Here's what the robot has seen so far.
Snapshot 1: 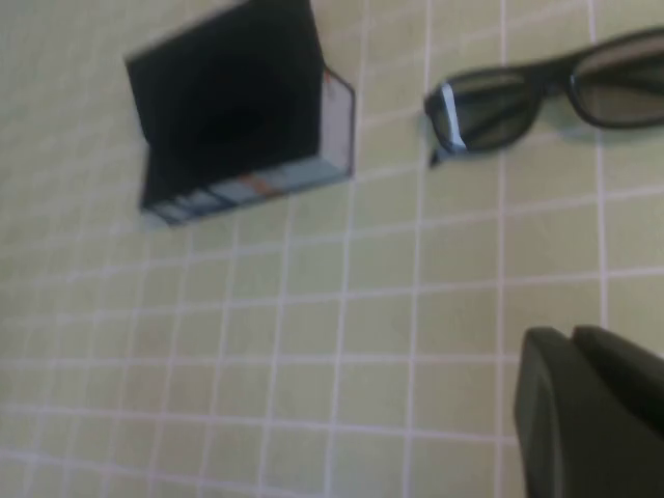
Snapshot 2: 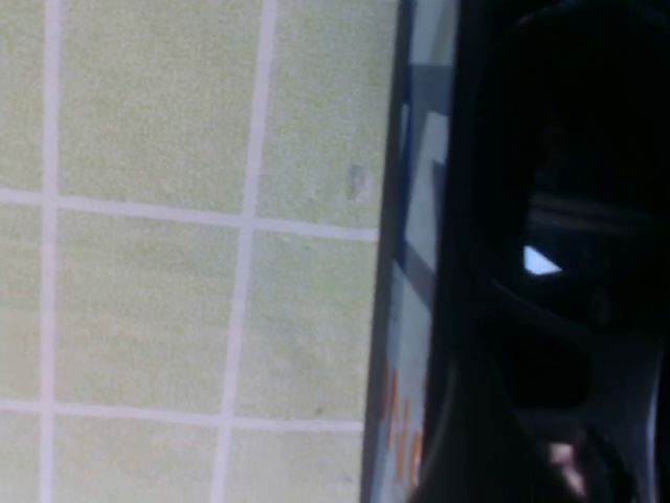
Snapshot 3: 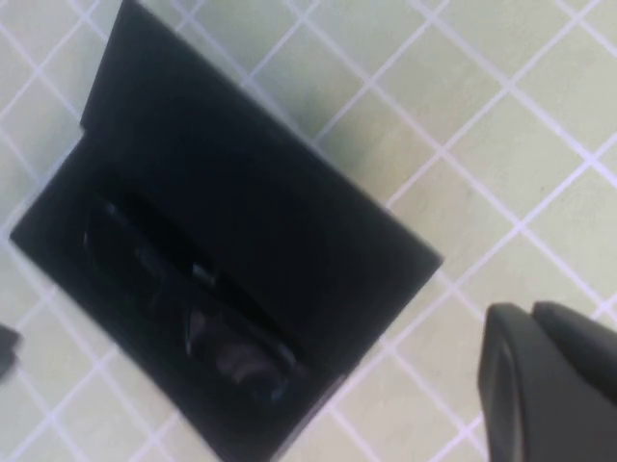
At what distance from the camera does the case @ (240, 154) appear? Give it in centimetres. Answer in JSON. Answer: {"answer_cm": 23.7}
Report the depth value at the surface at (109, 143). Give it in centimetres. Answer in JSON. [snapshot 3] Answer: {"answer_cm": 27.2}
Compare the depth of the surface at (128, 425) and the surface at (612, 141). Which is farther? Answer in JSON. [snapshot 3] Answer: {"answer": "surface at (128, 425)"}
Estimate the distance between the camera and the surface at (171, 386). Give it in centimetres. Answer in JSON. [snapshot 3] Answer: {"answer_cm": 25.9}
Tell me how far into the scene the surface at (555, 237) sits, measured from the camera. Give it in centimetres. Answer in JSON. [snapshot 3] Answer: {"answer_cm": 27.1}
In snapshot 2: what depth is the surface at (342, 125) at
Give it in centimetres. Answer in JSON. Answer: {"answer_cm": 13.7}
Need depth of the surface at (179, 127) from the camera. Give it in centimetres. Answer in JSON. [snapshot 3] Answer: {"answer_cm": 24.9}
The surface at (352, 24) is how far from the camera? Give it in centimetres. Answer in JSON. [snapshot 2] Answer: {"answer_cm": 13.2}
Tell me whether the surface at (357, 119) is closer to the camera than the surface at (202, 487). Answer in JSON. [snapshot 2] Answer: {"answer": true}
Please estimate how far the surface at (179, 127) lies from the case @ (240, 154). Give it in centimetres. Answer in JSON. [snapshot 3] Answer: {"answer_cm": 3.3}
